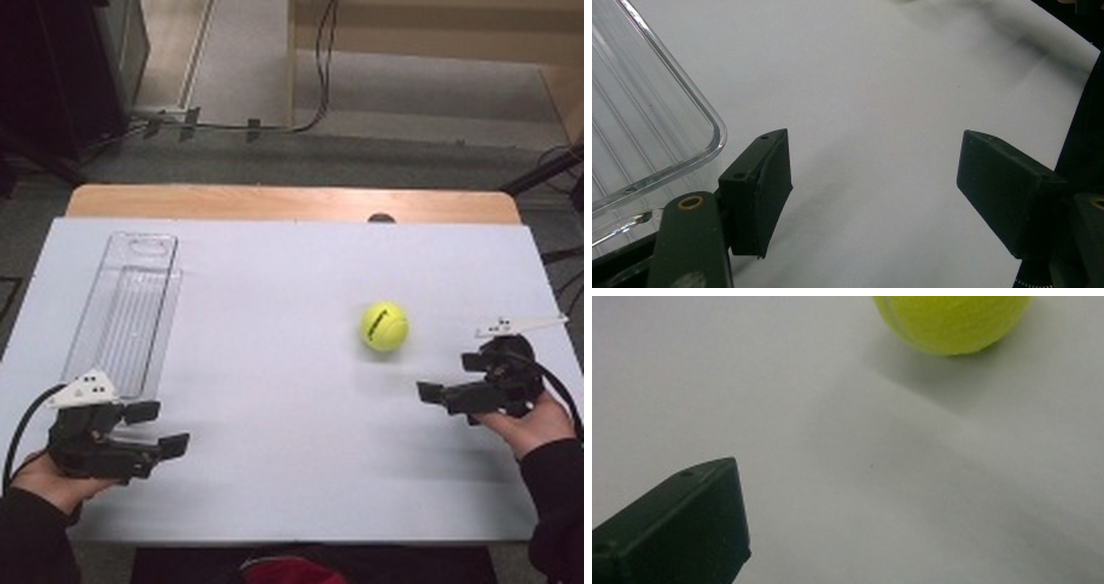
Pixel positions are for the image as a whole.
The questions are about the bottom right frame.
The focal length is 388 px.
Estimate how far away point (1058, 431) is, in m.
0.148
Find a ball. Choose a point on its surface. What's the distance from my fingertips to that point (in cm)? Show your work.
Where the fingertips would meet: pixel (938, 499), depth ≈ 11.2 cm
Ball: pixel (955, 305), depth ≈ 13.1 cm
Ahead = object depth - fingertip depth = 13.1 - 11.2 = 1.9 cm
Right of the fingertips ≈ 0.7 cm
Down from the fingertips ≈ -6.5 cm
Distance = √(ahead² + right² + down²) = √(1.9² + 0.7² + (-6.5)²) = 6.8 cm
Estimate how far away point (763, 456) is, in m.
0.185
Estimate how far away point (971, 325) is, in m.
0.138
